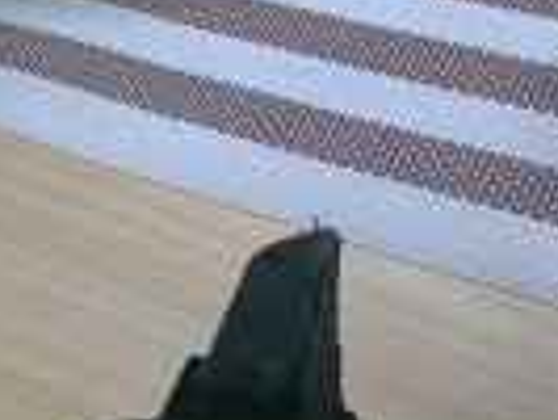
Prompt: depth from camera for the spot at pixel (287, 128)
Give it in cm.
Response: around 18.1 cm

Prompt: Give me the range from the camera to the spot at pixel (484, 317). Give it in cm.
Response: around 15.0 cm

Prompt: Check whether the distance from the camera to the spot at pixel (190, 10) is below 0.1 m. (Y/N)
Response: N

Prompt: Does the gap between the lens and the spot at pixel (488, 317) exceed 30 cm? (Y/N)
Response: N

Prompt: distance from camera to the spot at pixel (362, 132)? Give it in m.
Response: around 0.176 m

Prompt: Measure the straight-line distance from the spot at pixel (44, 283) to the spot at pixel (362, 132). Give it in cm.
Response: around 6.6 cm

